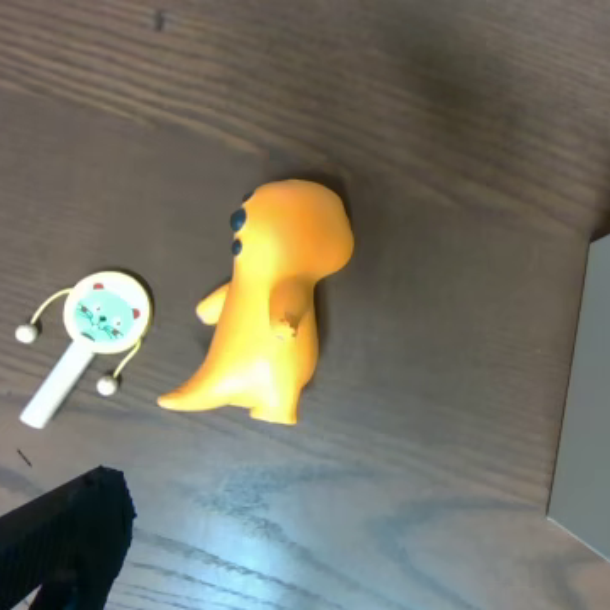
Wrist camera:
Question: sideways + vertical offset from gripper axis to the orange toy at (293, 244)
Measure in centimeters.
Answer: 4.8 left, 2.9 down

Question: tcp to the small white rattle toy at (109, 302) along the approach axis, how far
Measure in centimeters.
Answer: 23.1

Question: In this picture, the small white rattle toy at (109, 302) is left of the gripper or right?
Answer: left

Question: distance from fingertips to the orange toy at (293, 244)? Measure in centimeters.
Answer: 21.8

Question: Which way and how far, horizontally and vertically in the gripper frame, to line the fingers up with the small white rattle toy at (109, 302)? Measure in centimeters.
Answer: 16.8 left, 7.4 down

